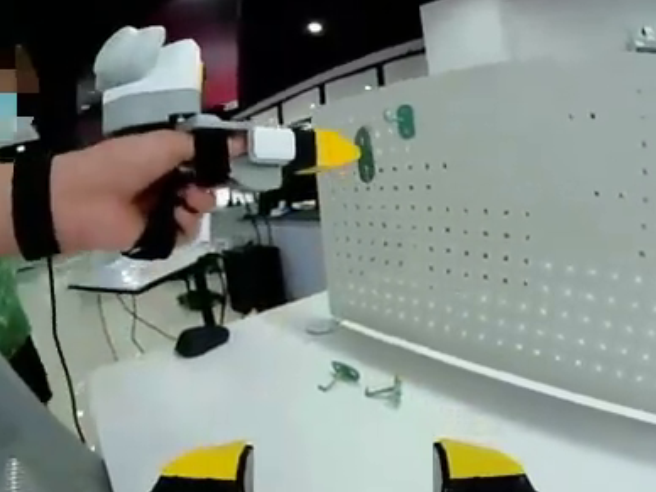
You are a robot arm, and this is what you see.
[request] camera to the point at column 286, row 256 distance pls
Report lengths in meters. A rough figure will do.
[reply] 2.71 meters.
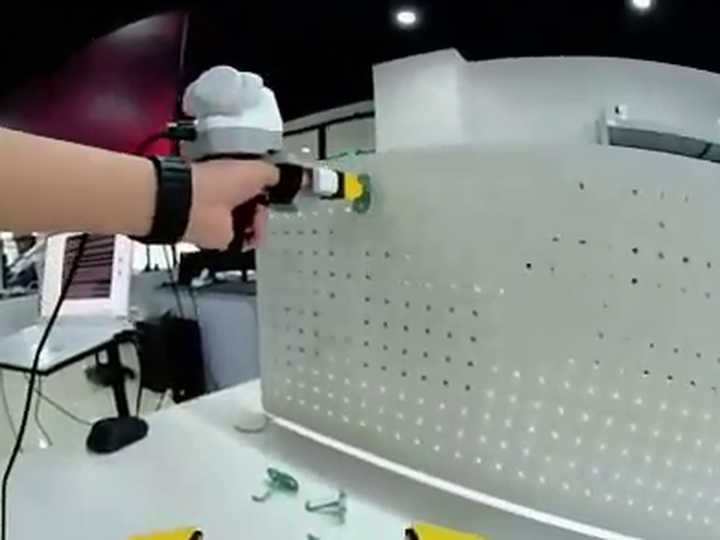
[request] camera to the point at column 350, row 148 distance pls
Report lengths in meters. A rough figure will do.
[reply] 3.93 meters.
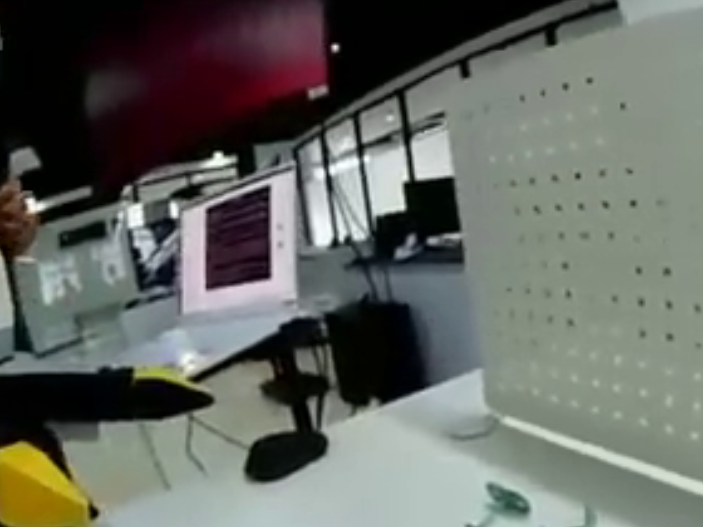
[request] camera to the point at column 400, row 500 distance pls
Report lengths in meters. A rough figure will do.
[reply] 0.43 meters.
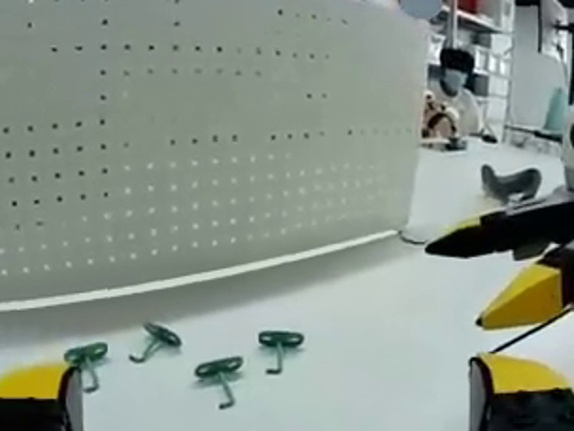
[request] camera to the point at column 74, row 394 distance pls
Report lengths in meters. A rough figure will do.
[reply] 0.09 meters.
